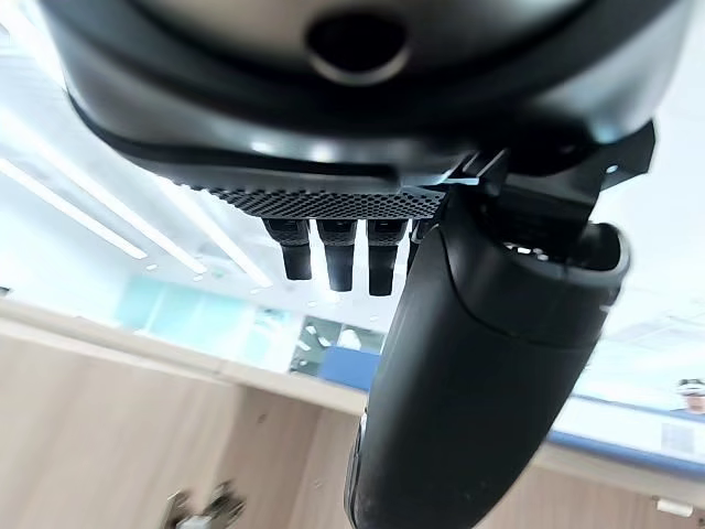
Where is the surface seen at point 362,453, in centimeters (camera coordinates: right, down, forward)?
(-0.1, 4.4, 8.4)

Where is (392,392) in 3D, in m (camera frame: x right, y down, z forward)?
(0.005, 0.024, 0.070)

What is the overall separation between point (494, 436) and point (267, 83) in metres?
0.071

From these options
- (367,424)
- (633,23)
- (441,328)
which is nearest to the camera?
(633,23)

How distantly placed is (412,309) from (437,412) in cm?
2.0

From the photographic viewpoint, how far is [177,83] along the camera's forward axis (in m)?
0.043

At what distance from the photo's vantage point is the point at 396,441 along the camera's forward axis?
0.071 metres

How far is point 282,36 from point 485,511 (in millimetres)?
95

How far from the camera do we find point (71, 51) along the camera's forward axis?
0.041 m

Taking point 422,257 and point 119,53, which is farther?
point 422,257

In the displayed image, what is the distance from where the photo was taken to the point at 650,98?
4.6 centimetres

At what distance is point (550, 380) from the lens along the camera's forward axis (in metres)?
0.059

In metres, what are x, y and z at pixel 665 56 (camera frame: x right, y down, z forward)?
(0.038, -0.028, 0.042)

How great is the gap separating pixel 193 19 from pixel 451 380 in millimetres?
64

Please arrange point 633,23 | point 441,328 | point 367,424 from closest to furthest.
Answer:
point 633,23, point 441,328, point 367,424

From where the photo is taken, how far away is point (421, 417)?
0.066 m

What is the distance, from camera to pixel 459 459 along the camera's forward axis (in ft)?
0.226

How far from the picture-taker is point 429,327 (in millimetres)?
61

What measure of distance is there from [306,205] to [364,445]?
0.061 m

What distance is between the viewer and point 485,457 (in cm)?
6.8

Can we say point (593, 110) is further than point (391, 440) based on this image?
No

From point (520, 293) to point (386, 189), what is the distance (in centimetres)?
2.8

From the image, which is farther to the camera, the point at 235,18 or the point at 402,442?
the point at 402,442
